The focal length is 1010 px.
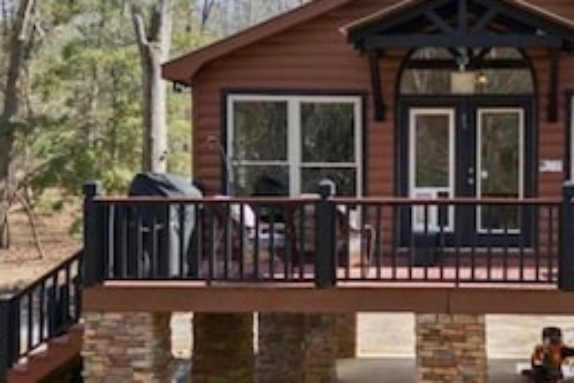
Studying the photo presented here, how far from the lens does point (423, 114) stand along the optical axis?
37.5 ft

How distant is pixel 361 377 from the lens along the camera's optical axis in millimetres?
17503

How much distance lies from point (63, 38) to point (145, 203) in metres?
17.9

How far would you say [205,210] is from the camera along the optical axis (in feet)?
30.6

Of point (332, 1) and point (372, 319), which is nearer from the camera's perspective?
point (332, 1)

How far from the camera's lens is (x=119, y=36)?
25.3 meters

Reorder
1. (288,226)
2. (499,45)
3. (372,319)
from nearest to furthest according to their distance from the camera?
1. (288,226)
2. (499,45)
3. (372,319)

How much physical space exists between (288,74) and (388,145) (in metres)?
1.40

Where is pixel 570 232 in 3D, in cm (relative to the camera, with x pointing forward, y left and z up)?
(824, -238, -35)

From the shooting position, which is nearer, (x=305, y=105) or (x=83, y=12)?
(x=305, y=105)

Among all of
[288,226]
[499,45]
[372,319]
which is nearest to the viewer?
[288,226]

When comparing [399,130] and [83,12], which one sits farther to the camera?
[83,12]

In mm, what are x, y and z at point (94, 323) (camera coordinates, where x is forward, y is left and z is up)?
(9083, 1648, -1153)

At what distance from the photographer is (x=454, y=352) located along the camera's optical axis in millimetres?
8487

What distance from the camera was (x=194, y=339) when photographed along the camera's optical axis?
12511mm

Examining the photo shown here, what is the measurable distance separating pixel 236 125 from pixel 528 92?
336 centimetres

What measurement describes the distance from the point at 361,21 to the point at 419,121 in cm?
138

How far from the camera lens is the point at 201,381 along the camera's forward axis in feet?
41.1

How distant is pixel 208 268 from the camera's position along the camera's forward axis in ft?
29.5

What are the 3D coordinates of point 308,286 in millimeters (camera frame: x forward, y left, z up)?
(8757, -190, -818)

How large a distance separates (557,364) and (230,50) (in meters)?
7.23

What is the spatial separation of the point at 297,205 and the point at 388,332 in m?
14.5

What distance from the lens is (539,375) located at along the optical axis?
15693mm
